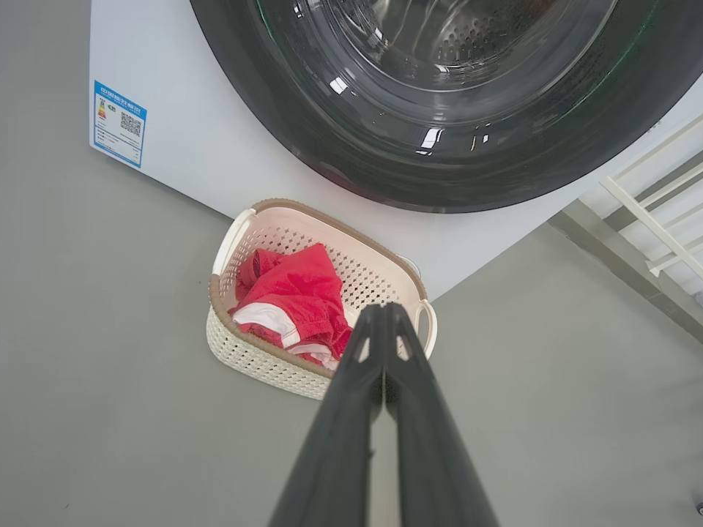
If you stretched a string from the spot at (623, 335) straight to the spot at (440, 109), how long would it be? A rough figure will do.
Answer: 1.20 m.
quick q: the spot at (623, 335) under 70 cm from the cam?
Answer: No.
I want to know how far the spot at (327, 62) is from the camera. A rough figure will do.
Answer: 0.38 m.
